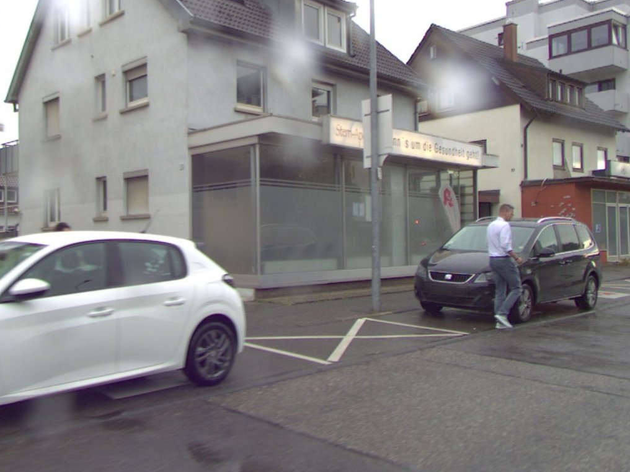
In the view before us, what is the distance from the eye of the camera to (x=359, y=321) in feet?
33.0

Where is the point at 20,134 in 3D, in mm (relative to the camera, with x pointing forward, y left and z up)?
(19133, 9787, 3265)

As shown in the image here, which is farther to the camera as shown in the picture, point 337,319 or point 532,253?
point 532,253

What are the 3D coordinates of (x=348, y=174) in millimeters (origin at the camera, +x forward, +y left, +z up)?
(17099, -829, 1591)

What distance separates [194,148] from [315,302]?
175 inches

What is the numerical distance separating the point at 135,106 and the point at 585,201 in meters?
18.5

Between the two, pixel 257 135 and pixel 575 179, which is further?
pixel 575 179

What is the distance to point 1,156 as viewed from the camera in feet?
65.7

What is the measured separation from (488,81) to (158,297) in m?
25.3

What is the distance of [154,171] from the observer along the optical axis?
14.5 m

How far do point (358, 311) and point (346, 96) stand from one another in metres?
8.97

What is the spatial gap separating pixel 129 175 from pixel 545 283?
966cm

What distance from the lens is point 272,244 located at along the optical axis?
1260cm

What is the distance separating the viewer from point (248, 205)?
1253 cm

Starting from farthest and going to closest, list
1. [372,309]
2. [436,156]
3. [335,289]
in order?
[436,156], [335,289], [372,309]

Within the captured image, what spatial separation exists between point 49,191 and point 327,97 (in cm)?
908

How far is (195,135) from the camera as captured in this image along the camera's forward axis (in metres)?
13.4

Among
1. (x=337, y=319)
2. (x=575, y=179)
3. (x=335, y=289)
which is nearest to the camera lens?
(x=337, y=319)

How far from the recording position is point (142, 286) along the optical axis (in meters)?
5.24

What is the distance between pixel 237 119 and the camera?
1261 cm

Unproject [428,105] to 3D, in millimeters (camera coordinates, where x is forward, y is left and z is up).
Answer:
(30444, -5171, 5920)

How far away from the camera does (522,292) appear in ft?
33.8

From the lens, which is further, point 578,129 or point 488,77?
point 578,129
